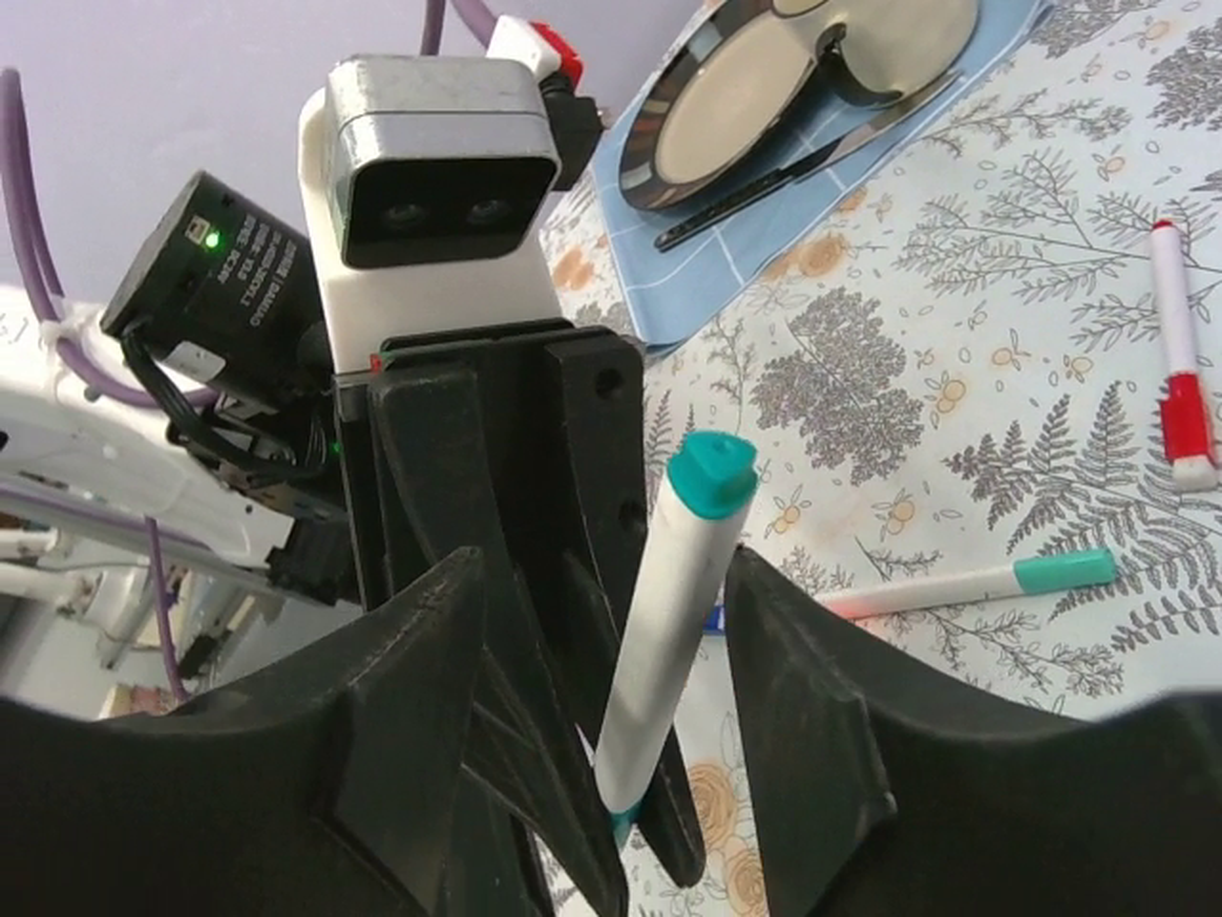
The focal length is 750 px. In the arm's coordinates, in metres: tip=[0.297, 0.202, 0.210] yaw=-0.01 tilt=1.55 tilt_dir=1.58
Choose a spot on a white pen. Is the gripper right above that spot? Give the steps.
White pen: pixel (711, 482)
Going straight down, the gripper lands at: (1016, 771)
Offset right in the picture: about 0.046 m (as if seen from straight overhead; perspective puts the point's pixel left of the landing spot)
Offset up in the picture: about -0.019 m (as if seen from straight overhead; perspective puts the point's pixel above the landing spot)
Picture right, in the arm's axes = (cos(yaw), sin(yaw)) = (cos(-0.01), sin(-0.01)) = (1.000, -0.010)
Picture up, in the arm's axes = (-sin(yaw), cos(yaw)) = (0.010, 1.000)
Move = offset right * picture right + offset up * picture up = 0.046 * (1.000, -0.010) + (-0.019) * (0.010, 1.000) = (0.046, -0.019) m
Goal = tip + move = (0.297, 0.202) + (0.046, -0.019) = (0.343, 0.183) m
Length of the move = sqrt(0.046^2 + (-0.019)^2) = 0.050 m
Lined up (within 0.02 m)? 0.050 >= 0.02, so no
